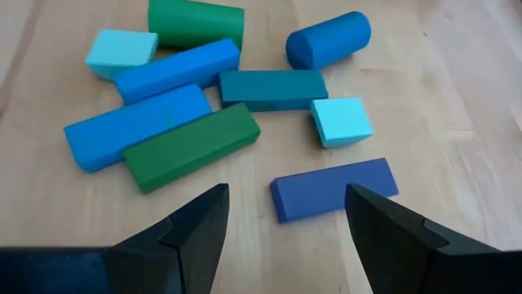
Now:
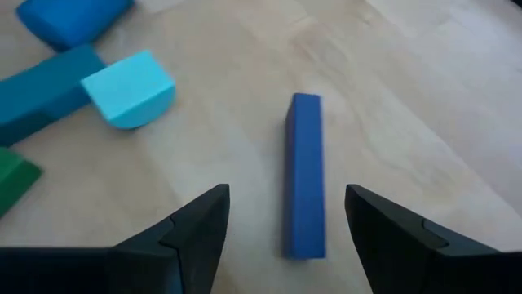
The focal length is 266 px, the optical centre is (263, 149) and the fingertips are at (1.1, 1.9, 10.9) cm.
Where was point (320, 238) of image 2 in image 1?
out of view
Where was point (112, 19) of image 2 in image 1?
[337, 60]
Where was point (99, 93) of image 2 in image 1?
[323, 115]
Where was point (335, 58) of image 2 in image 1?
[483, 176]
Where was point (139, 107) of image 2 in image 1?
[344, 139]
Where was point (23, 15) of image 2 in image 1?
[294, 36]
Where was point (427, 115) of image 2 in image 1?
out of view
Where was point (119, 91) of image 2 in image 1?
[336, 121]
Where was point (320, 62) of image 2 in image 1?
[470, 173]
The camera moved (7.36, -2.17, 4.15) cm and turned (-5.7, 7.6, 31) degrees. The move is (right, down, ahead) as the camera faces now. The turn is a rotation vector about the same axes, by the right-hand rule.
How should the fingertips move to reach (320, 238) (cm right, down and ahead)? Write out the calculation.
Match in image 1: out of view, so can't triangulate
Estimated depth: about 10.5 cm
Right of the camera = (x - centre x) * depth / focal length = (320 - 263) * 10.5 / 266 = 2.2 cm
Down from the camera = (y - centre y) * depth / focal length = (238 - 149) * 10.5 / 266 = 3.5 cm
From the fingertips = (right, down, depth) - fingertips = (2.2, 3.5, 10.5) - (1.1, 1.9, 10.9) = (1.1, 1.6, -0.4) cm
If I closed now, would that point be between the fingertips? maybe
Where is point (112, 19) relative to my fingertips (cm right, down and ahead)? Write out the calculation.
Match in image 1: (337, 60)
Lens distortion: small
With the camera's turn undone = (337, 60) rotated by (5.7, -7.6, -31) degrees = (240, 15)
Shift in x = 240 - 112 = 128 px
Pixels from centre = 240 - 263 = -23 px
Depth = (focal length * move right - pixels from centre * move ahead) / shift = (266 * 7.36 - (-23) * 4.15) / 128 = (1957.76 - (-95.45)) / 128 = 2053.21 / 128 = 16.0 cm
Right of the camera = (x - centre x) * depth / focal length = (112 - 263) * 16.0 / 266 = -9.1 cm
Down from the camera = (y - centre y) * depth / focal length = (19 - 149) * 16.0 / 266 = -7.8 cm
From the fingertips = (right, down, depth) - fingertips = (-9.1, -7.8, 16.0) - (1.1, 1.9, 10.9) = (-10.2, -9.7, 5.1) cm
If I closed now, would that point be between the fingertips? no
